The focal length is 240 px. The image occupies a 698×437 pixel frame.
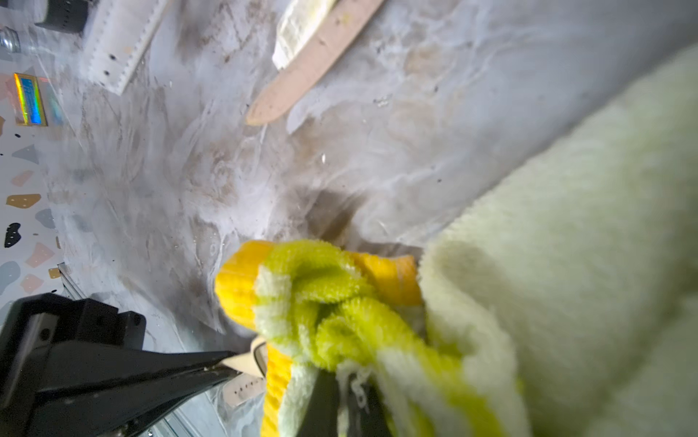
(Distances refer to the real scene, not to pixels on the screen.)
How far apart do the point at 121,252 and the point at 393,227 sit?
29.9 centimetres

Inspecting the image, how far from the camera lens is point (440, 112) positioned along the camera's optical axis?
0.07m

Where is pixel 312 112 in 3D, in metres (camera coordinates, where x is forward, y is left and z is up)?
(0.090, 0.011, 0.036)

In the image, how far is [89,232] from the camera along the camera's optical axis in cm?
31.1

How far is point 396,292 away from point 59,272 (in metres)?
0.76

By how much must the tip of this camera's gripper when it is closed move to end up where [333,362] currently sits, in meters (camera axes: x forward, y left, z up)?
(-0.024, 0.004, 0.011)

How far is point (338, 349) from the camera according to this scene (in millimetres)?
70

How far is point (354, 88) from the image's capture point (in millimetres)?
79

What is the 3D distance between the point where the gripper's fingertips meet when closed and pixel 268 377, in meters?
0.03

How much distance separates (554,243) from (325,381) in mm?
69

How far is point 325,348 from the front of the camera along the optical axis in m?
0.07

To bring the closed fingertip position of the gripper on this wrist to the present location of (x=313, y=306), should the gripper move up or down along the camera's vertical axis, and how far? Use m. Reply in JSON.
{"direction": "up", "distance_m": 0.025}

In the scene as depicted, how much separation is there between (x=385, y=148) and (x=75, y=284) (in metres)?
0.64

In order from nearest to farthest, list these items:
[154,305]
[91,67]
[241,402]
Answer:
[91,67] → [241,402] → [154,305]

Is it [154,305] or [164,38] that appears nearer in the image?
[164,38]

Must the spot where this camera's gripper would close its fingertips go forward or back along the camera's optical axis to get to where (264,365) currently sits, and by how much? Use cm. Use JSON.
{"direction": "forward", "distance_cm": 3.8}

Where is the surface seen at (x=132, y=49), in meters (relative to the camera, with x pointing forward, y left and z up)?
(0.093, 0.080, 0.059)

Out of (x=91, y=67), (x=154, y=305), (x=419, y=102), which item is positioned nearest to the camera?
(x=419, y=102)

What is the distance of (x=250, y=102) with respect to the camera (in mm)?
107

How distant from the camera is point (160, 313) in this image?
8.66 inches

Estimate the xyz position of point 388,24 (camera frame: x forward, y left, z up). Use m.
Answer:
(0.070, -0.013, 0.051)

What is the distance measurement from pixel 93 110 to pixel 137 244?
0.12m

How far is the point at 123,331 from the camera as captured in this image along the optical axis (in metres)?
0.17

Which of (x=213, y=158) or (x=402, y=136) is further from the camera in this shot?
(x=213, y=158)

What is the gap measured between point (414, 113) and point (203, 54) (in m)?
0.11

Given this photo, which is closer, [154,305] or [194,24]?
[194,24]

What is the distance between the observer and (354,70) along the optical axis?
7.8cm
